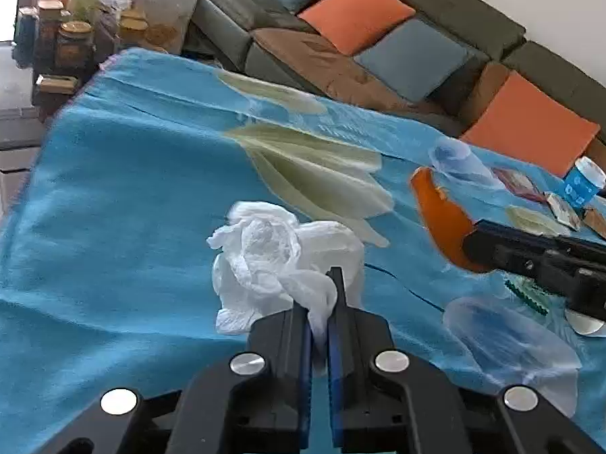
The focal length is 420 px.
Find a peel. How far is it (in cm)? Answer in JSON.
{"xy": [439, 220], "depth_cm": 21.8}
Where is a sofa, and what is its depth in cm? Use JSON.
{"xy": [446, 24], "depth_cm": 149.2}
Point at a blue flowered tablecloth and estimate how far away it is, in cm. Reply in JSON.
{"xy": [122, 213], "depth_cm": 19.0}
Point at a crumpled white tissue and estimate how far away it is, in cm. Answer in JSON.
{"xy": [270, 260], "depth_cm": 10.9}
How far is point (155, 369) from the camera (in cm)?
13.4
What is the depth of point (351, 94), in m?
1.282
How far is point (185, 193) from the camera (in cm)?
21.5
